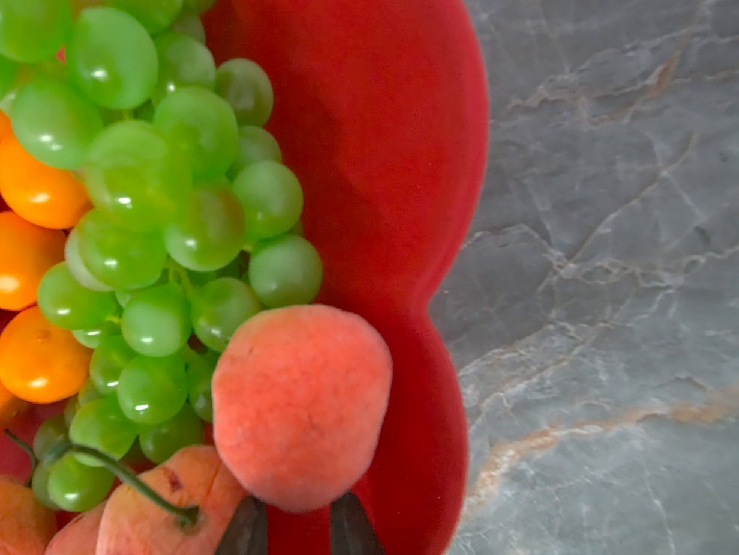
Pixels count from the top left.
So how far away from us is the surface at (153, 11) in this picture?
3.4 in
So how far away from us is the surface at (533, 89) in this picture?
5.1 in
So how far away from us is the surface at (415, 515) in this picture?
3.7 in
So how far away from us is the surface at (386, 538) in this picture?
3.8 in
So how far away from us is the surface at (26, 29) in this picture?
2.7 in
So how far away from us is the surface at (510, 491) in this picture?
5.5 in
